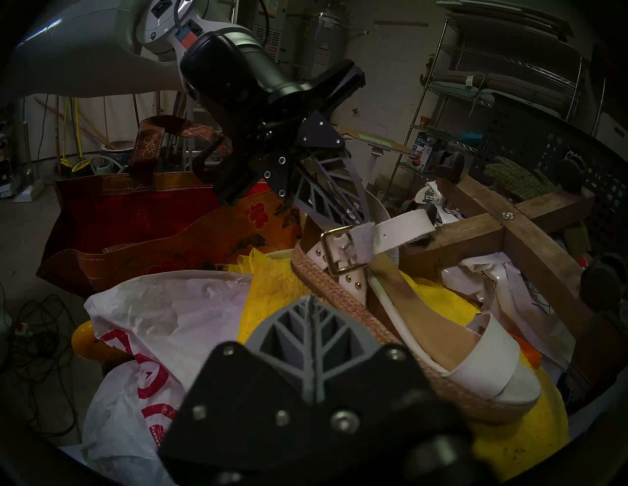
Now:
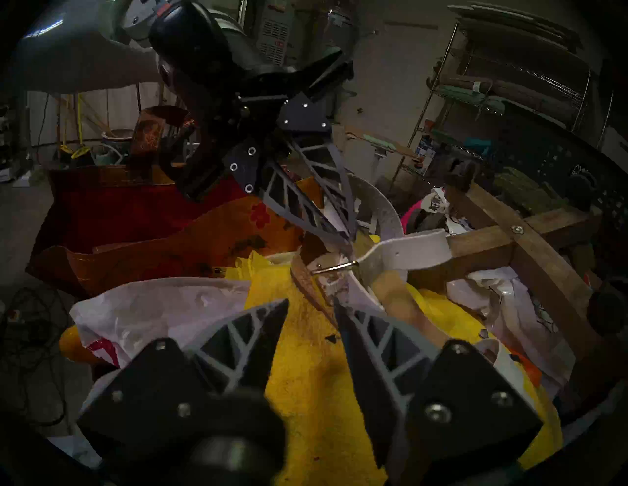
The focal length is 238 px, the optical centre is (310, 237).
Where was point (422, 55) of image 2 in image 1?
[414, 53]
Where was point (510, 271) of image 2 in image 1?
[502, 256]
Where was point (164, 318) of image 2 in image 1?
[173, 307]
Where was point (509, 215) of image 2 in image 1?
[500, 203]
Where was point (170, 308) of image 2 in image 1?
[177, 300]
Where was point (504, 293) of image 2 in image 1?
[498, 278]
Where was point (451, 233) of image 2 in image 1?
[443, 223]
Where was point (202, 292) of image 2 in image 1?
[208, 283]
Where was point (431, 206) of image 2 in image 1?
[425, 199]
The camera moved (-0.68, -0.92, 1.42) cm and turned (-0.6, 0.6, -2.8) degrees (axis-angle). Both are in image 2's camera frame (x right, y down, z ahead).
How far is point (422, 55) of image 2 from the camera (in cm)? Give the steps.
Match in image 1: (414, 53)
Lens distortion: too large to triangulate
Depth by eye ≈ 226.1 cm
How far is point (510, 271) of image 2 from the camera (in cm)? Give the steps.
Match in image 1: (502, 256)
Lens distortion: too large to triangulate
Depth by eye ≈ 26.2 cm
